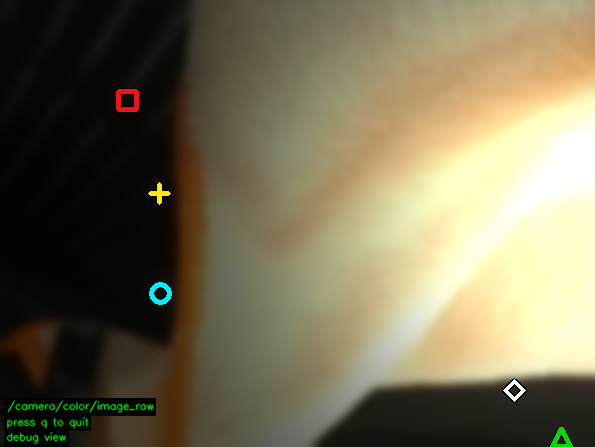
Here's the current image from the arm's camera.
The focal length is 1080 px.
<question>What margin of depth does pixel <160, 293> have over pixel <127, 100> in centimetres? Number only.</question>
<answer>7.2</answer>
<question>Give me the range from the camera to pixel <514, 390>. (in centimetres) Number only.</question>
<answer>31.9</answer>
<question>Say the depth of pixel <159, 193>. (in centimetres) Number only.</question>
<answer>26.3</answer>
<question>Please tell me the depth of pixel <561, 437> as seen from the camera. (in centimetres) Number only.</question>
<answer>32.7</answer>
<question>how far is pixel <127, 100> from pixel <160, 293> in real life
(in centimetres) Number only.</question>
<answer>8.6</answer>
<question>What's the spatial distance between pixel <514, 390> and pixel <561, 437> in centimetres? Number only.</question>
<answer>2.3</answer>
